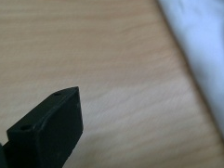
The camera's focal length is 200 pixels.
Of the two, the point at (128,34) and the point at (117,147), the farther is the point at (128,34).
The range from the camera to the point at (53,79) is 13.7 cm.
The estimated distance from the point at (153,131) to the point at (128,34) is 7.6 cm.
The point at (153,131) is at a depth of 11.7 cm.
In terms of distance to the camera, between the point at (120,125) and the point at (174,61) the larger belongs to the point at (174,61).
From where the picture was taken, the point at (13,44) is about 15.2 cm away.
